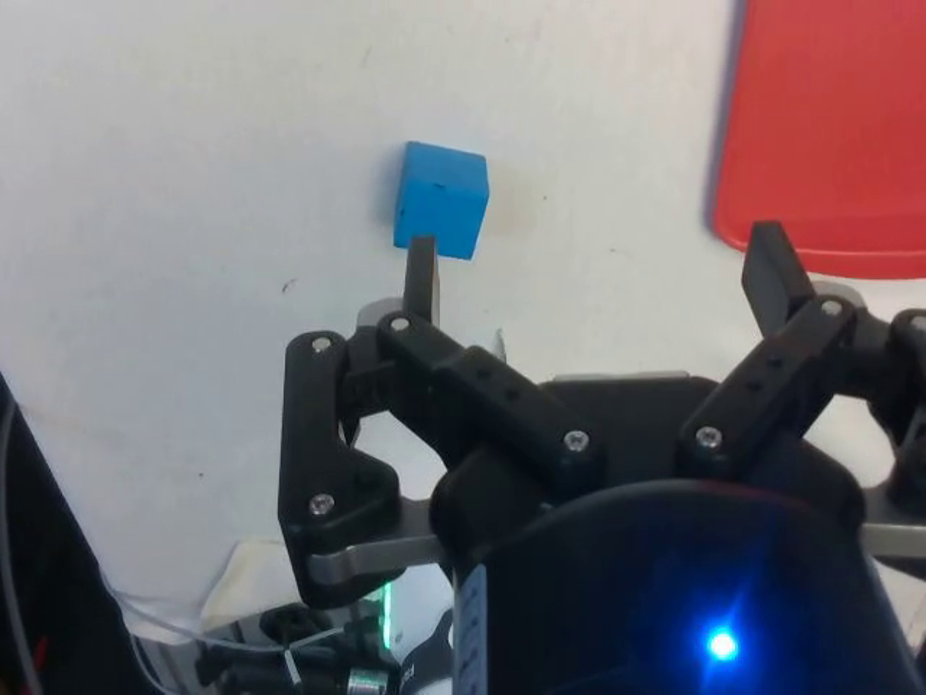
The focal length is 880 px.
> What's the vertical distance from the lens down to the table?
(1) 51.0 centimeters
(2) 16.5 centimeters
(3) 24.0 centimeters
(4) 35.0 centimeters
1
